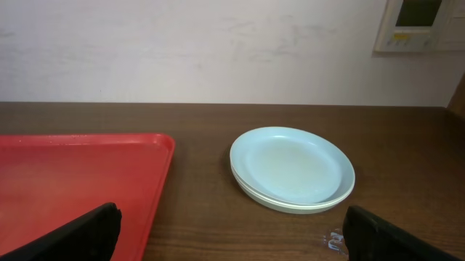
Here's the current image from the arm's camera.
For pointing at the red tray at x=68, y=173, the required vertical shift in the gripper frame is down.
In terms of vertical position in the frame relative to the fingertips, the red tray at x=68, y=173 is further up.
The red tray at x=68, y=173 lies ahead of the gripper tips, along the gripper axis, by 9.4 in.
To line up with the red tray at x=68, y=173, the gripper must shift left.
